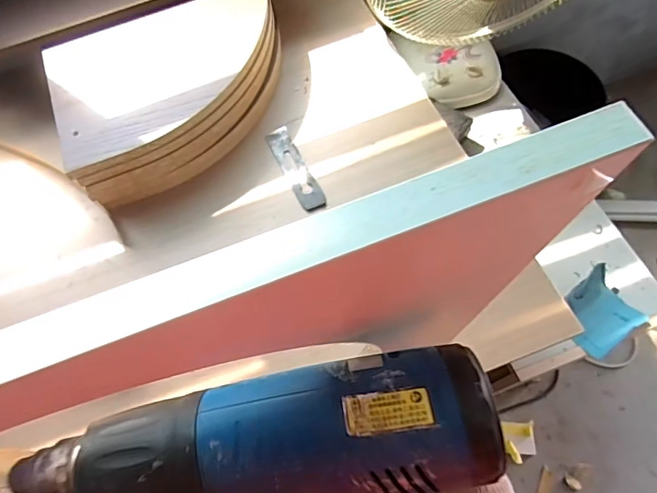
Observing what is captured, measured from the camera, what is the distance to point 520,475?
1.29 meters

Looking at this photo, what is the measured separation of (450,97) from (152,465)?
93.7 cm

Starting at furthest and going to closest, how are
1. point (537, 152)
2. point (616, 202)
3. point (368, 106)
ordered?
1. point (616, 202)
2. point (368, 106)
3. point (537, 152)

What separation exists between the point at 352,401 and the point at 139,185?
564mm

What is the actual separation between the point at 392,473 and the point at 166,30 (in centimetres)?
76.4

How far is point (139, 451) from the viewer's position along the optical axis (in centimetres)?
23.8

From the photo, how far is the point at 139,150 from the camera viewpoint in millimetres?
635

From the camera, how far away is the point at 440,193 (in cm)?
16.6

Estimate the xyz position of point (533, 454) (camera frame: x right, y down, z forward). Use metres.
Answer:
(0.540, 0.554, 1.314)

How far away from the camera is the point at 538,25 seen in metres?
1.66

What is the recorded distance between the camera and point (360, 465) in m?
0.23

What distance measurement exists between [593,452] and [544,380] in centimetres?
20.0

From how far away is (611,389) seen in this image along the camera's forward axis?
138.0 cm

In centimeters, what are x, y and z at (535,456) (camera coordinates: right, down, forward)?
(54.5, 55.5, 130.9)

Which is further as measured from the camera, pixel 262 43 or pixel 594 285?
pixel 594 285

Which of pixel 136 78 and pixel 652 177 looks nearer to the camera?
pixel 136 78

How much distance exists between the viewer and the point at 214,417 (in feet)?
0.79

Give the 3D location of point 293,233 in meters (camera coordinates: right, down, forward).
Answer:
(-0.012, -0.005, 0.160)

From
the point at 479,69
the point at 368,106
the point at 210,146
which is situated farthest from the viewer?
the point at 479,69

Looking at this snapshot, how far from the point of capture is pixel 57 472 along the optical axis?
0.826 ft

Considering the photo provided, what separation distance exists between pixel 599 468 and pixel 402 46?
1.16 meters

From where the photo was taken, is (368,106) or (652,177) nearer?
(368,106)

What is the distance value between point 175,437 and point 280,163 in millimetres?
552
